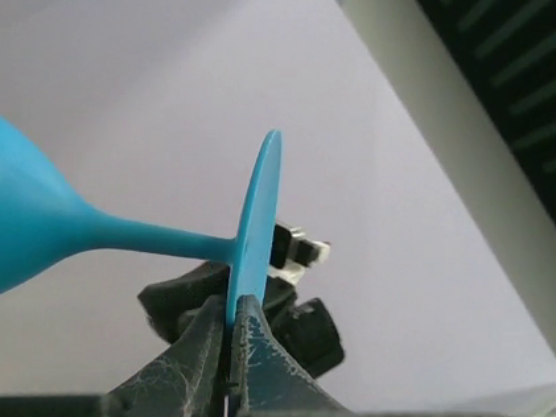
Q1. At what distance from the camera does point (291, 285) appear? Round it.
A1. Maybe 45 cm.

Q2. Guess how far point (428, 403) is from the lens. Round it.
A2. Somewhere near 84 cm.

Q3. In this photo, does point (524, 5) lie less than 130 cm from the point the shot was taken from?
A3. No.

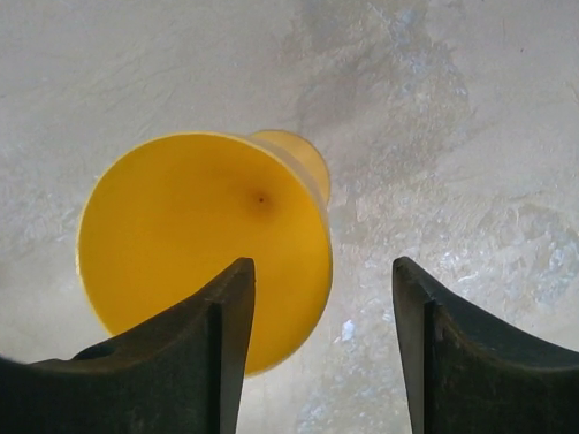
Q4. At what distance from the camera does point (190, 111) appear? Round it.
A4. Maybe 30 cm.

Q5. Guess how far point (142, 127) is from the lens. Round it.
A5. Somewhere near 31 cm.

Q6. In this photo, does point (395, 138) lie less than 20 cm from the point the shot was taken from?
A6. No.

